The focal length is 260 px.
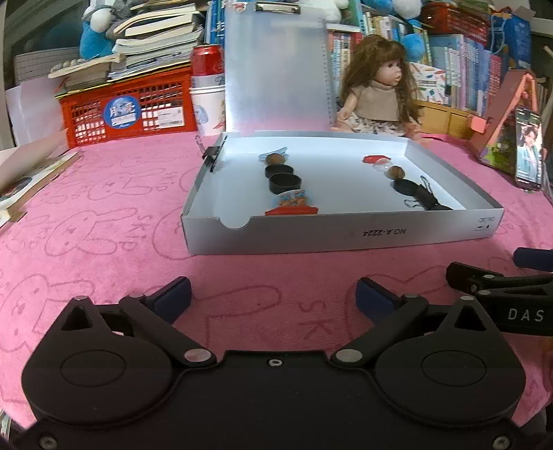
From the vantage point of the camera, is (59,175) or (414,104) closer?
(59,175)

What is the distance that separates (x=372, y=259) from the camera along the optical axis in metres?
0.18

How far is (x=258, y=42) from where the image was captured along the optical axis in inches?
17.37

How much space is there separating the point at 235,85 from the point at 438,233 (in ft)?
1.42

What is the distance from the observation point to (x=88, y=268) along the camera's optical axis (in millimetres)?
167

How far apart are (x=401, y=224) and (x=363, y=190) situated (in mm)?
101

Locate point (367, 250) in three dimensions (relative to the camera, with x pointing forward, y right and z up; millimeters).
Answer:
(192, 72, -25)

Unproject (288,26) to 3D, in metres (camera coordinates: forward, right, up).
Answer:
(0.441, 0.029, 0.409)

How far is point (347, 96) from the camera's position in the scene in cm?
49.0

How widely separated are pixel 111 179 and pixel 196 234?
0.766 ft

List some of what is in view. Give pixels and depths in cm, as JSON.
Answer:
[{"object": "colourful clip", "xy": [291, 204], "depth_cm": 23.1}, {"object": "red can", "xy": [207, 59], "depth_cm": 39.3}, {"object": "walnut", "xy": [275, 158], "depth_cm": 31.5}, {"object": "shallow silver box", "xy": [345, 234], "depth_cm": 18.2}, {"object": "black binder clip", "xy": [427, 200], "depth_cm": 24.7}, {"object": "red crate", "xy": [128, 107], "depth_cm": 48.4}]

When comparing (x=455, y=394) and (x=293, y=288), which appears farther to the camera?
(x=293, y=288)

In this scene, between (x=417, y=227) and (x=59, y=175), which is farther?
(x=59, y=175)

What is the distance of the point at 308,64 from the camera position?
0.47m

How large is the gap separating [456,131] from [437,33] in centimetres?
30.7

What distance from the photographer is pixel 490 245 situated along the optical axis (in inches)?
7.64

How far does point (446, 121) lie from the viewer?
1.774 ft

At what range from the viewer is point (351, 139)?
37.2 cm
